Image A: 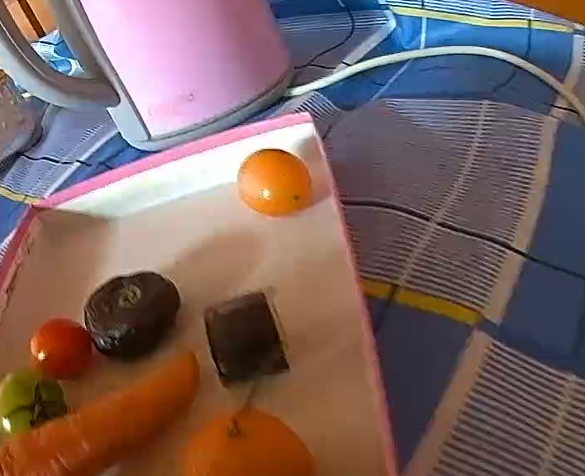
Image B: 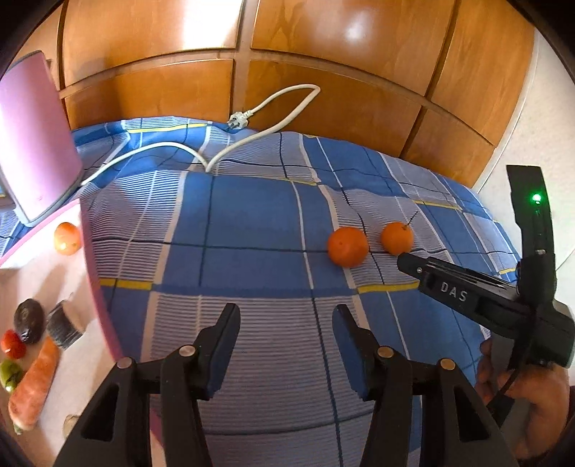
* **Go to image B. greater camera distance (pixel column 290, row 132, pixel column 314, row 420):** pixel column 290, row 132
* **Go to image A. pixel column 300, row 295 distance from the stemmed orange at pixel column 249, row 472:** 96 mm
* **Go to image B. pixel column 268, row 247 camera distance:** 204 mm
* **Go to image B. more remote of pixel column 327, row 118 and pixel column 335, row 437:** pixel column 327, row 118
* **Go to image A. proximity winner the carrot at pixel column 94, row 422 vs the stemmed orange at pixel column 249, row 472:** the stemmed orange
